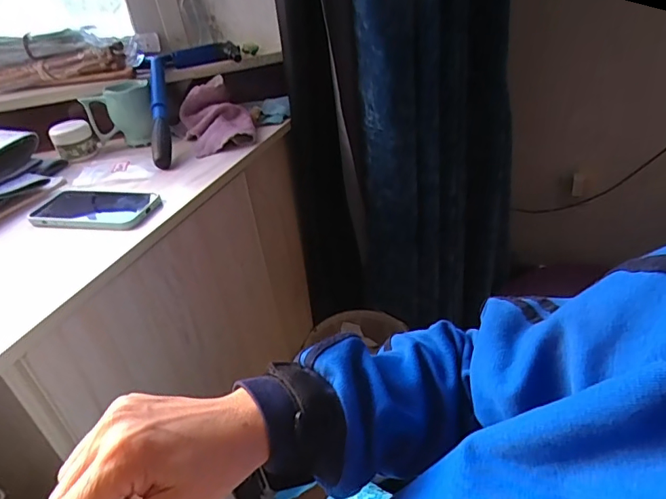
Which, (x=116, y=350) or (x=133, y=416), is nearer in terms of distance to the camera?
(x=133, y=416)

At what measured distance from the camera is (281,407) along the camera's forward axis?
0.291 m

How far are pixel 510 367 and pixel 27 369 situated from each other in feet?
1.435

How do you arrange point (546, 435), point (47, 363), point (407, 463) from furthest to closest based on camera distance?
point (47, 363) → point (407, 463) → point (546, 435)

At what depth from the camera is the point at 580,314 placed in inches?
10.88

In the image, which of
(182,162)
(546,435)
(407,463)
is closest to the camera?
(546,435)

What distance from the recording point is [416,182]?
0.863 meters

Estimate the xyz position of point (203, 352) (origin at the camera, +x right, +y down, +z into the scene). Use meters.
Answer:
(-0.193, 0.155, 0.716)

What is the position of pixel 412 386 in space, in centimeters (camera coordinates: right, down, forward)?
(5.6, 9.7, 33.9)

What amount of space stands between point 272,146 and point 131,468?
64.9 cm

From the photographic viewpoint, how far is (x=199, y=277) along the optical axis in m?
0.684

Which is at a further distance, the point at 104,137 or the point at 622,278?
the point at 104,137

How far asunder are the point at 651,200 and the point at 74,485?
1365 millimetres

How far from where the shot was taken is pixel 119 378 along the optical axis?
0.560 metres

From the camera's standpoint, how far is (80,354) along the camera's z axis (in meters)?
0.510

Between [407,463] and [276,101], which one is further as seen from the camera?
[276,101]

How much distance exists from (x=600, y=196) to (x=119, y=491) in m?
1.242

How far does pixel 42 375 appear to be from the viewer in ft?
1.560

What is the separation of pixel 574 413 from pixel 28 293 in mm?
647

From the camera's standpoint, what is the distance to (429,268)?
100.6 cm

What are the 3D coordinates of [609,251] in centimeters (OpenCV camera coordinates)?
(75.8, 0.5, 131.3)

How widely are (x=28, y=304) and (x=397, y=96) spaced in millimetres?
604

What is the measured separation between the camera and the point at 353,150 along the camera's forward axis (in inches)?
34.34
